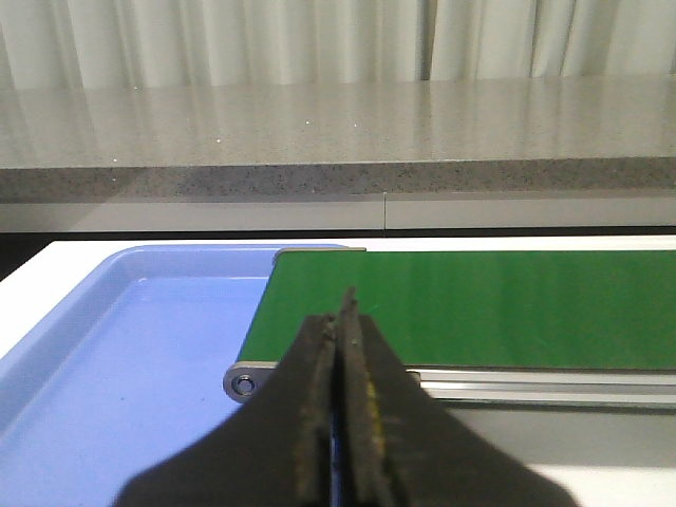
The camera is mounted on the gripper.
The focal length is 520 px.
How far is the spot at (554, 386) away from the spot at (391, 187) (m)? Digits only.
0.340
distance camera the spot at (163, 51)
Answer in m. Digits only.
1.133
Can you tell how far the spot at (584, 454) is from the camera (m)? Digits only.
0.324
